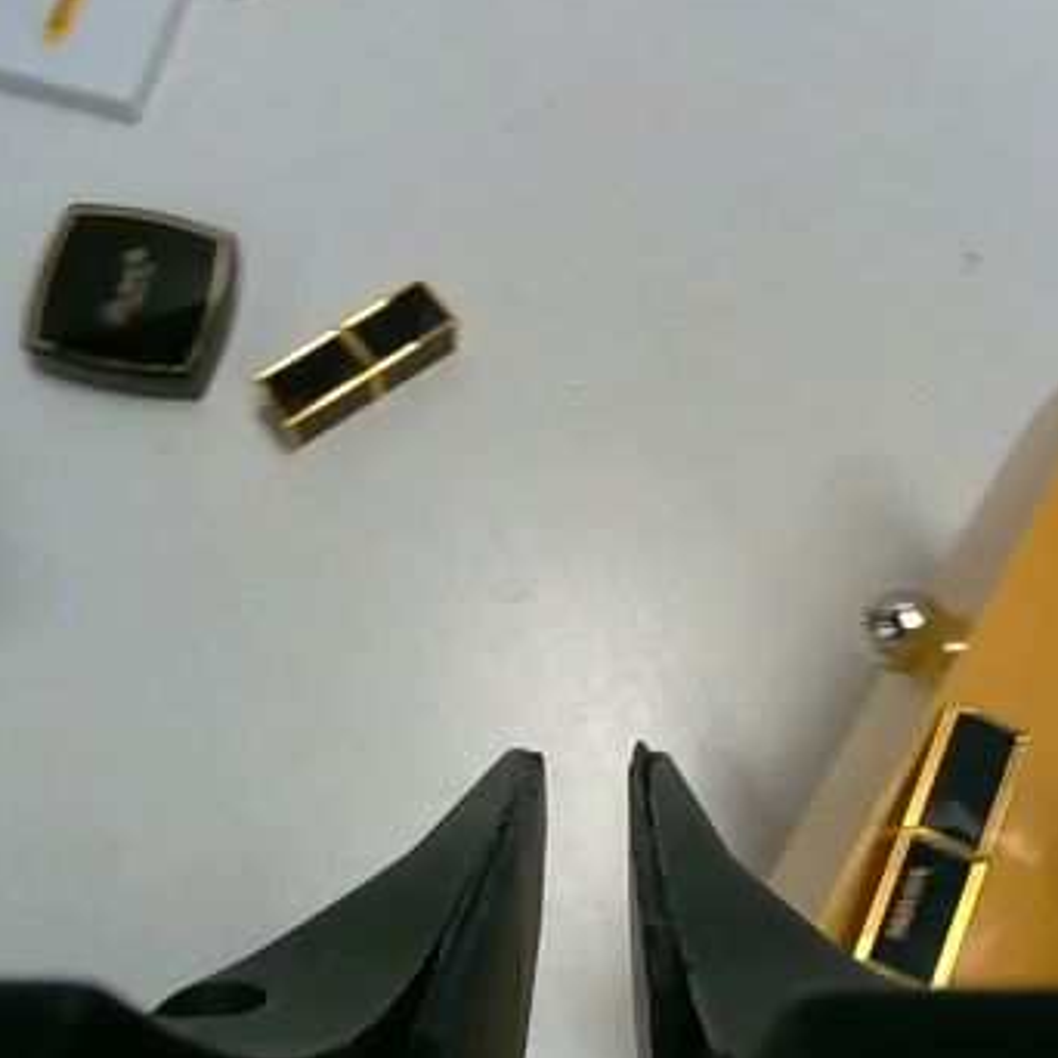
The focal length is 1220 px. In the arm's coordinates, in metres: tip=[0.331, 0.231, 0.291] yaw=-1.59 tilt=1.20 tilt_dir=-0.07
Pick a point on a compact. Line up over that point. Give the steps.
Compact: pixel (131, 295)
Going straight down, the gripper lands at: (507, 943)
Gap right in the image ~ -0.146 m
Gap up in the image ~ 0.222 m
Image right, in the arm's axes = (cos(yaw), sin(yaw)) = (cos(-1.59), sin(-1.59)) = (-0.019, -1.000)
Image up, in the arm's axes = (-sin(yaw), cos(yaw)) = (1.000, -0.019)
Move = gap right * image right + gap up * image up = -0.146 * (-0.019, -1.000) + 0.222 * (1.000, -0.019) = (0.225, 0.142) m
Goal = tip + move = (0.331, 0.231) + (0.225, 0.142) = (0.556, 0.373) m
Length of the move = sqrt(0.225**2 + 0.142**2) = 0.266 m
Lined up before moving (within 0.02 m)? 0.266 >= 0.02, so no
